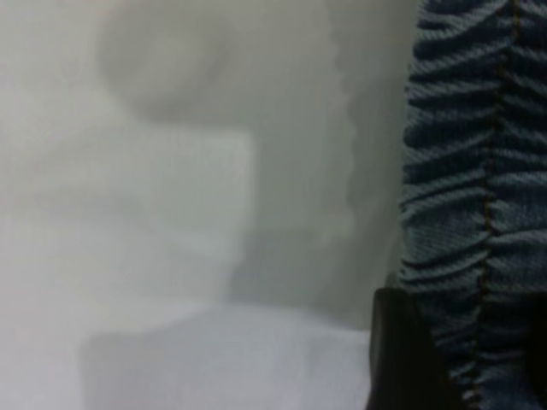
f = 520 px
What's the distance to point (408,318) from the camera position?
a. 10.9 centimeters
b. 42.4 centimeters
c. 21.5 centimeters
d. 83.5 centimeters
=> a.
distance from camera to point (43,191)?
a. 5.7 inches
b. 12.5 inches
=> a.
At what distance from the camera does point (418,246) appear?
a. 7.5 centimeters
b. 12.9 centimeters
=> b.
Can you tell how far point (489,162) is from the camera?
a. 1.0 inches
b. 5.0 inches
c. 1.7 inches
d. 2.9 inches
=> b.
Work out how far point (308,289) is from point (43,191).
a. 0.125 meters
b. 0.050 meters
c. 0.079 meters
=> c.
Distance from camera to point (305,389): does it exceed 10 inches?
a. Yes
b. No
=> b.
